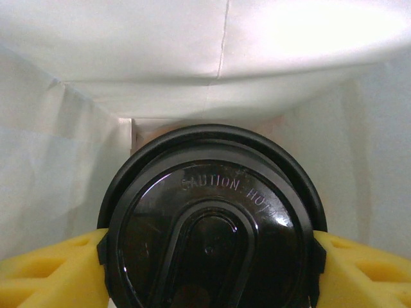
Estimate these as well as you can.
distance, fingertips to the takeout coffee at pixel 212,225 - 0.5 in
